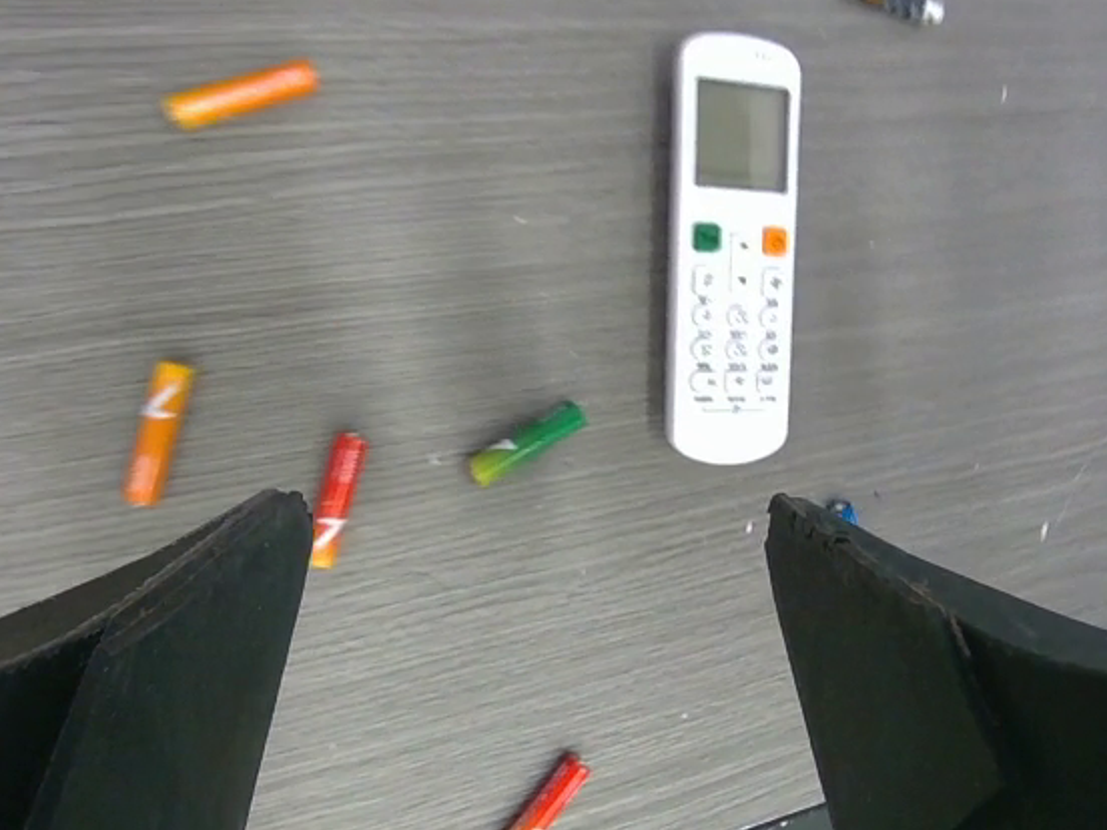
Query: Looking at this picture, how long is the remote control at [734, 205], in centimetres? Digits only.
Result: 14.5
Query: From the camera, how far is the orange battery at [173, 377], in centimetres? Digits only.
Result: 22.7
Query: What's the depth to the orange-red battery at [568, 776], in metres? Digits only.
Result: 0.284
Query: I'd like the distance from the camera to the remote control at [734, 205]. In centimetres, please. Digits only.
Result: 26.7
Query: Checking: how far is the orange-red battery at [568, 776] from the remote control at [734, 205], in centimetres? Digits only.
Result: 21.0
